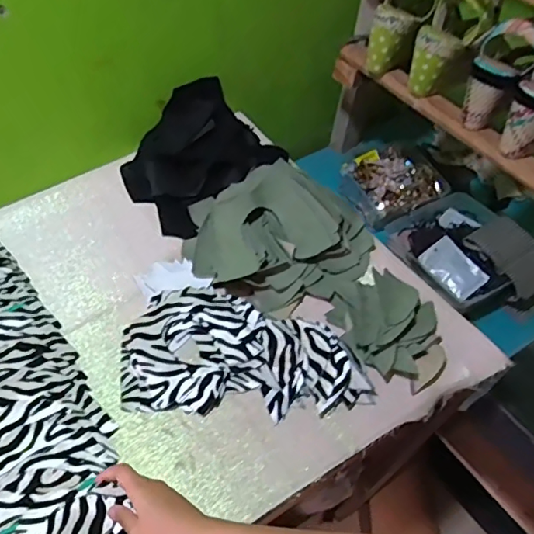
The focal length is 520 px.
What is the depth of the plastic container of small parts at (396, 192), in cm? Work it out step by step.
Edge pixels: (349, 201), (428, 158)
Physical size: about 17.1 cm
Size in pixels = sqrt((428 - 349)^2 + (201 - 158)^2) = 90 px
Distance from the camera = focal length * physical size / size in pixels = 520 * 17.1 / 90 = 98.8 cm
